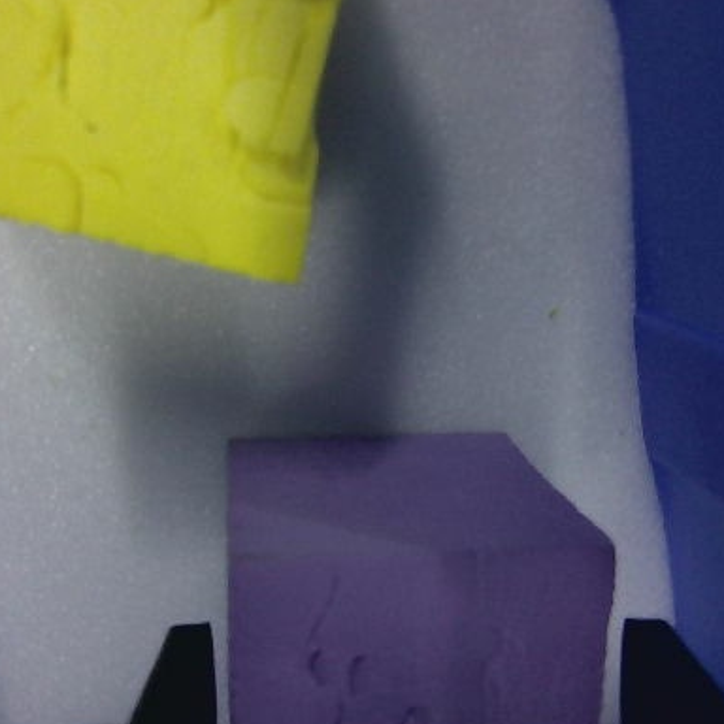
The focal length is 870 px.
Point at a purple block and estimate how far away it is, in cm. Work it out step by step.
Location: (417, 630)
Endpoints: (229, 616), (609, 616)
Size in pixels = 609 - 229 = 380 px
Actual size ~ 5.7 cm
Distance from the camera = focal length * actual size / size in pixels = 870 * 5.7 / 380 = 13.1 cm
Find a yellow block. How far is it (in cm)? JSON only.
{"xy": [106, 63], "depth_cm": 10.6}
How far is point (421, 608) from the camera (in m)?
0.128
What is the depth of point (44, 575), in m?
0.180
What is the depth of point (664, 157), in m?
0.163
